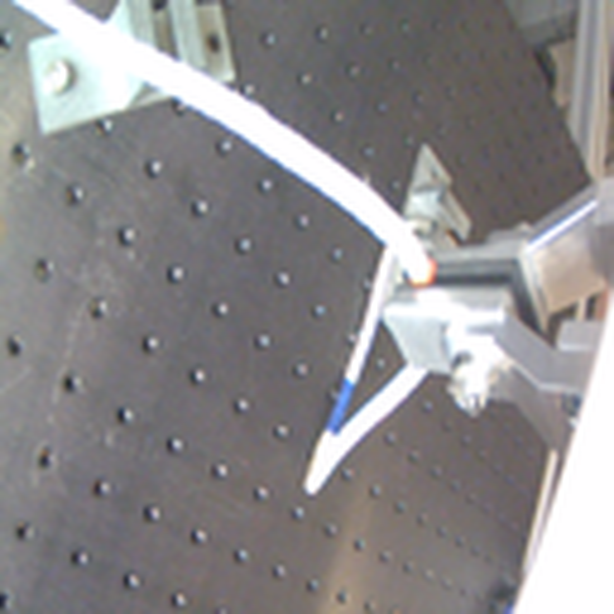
Q: Find the distance between the point at [199, 136] and the camera. (in centimetres) Answer in JSON.
A: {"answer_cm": 21.9}
Q: Q: distance between the point at [199, 554] and the point at [199, 136] in centimetres? Answer in JSON.
A: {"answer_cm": 14.5}
Q: Tell me which of the point at [362, 280] and the point at [237, 342] sits nearer to the lens. Answer in JSON.
A: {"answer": "point at [237, 342]"}
Q: Out of the point at [199, 554] and the point at [414, 491], which one is the farther away? Answer in JSON.
A: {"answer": "point at [414, 491]"}
Q: i need the depth for the point at [285, 40]
(in centimetres) Answer in JSON.
A: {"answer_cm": 24.5}
Q: What's the z-distance of the point at [295, 400] from the camera in centimetres? Answer in JSON.
A: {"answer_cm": 25.3}
Q: For the log: distance between the point at [295, 400] and the point at [414, 491] in centimetres? Answer in JSON.
A: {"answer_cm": 11.0}
